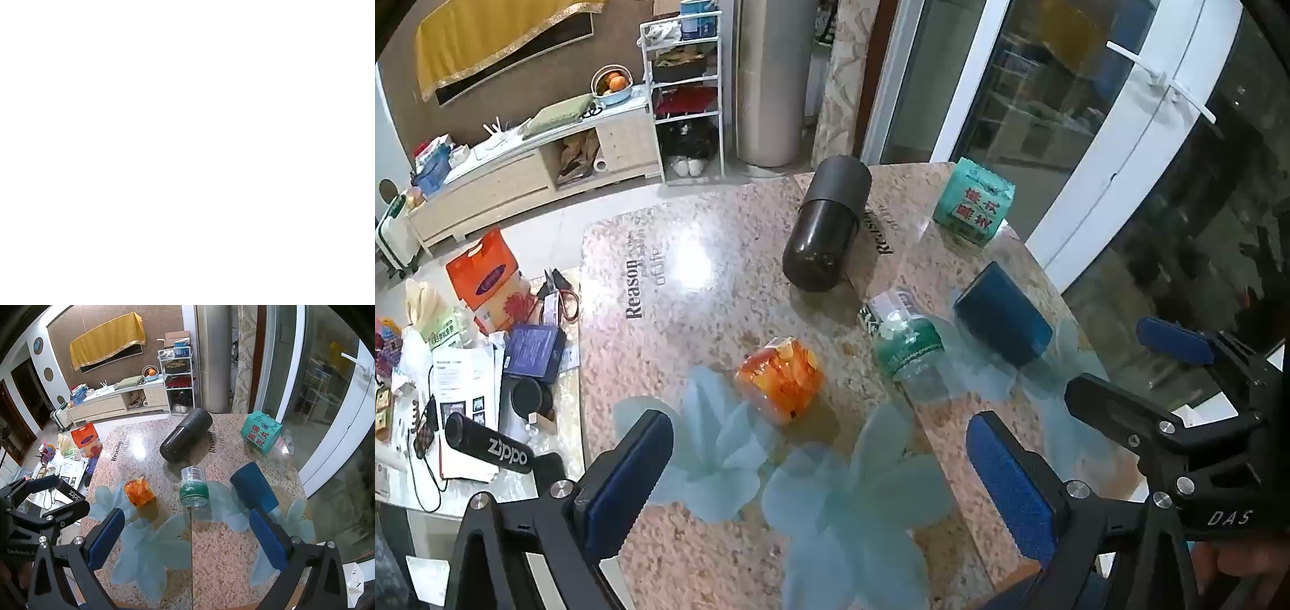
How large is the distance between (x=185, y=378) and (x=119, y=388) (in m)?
0.849

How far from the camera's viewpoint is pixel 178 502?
1.135 feet

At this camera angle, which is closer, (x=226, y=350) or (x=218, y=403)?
(x=226, y=350)

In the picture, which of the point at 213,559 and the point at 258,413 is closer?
the point at 213,559

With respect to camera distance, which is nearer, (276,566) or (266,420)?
(276,566)

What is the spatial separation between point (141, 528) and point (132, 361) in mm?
2016

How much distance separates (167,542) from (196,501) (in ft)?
0.372

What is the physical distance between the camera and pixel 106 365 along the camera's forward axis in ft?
5.109

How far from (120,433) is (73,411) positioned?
2.125 meters

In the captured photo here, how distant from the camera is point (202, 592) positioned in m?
0.208

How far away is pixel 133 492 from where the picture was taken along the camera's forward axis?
303mm

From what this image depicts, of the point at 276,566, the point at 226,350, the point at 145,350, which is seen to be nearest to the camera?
the point at 276,566

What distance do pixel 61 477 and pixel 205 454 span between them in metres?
0.971

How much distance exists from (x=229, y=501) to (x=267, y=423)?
9.10 inches

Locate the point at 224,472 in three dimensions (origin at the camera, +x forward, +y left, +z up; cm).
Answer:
(38.4, -9.8, -4.1)

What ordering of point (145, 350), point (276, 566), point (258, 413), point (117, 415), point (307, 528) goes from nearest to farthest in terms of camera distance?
point (276, 566) → point (307, 528) → point (258, 413) → point (145, 350) → point (117, 415)

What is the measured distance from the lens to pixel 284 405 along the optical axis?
874 mm

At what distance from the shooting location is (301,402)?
1.440 m

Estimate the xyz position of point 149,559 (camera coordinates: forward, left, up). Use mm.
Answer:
(264, 86, -225)

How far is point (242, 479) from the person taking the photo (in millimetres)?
299

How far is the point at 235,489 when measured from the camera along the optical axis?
13.86 inches

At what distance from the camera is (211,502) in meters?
0.338

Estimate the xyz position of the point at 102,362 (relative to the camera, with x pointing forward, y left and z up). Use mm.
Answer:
(1495, 1179, 1347)
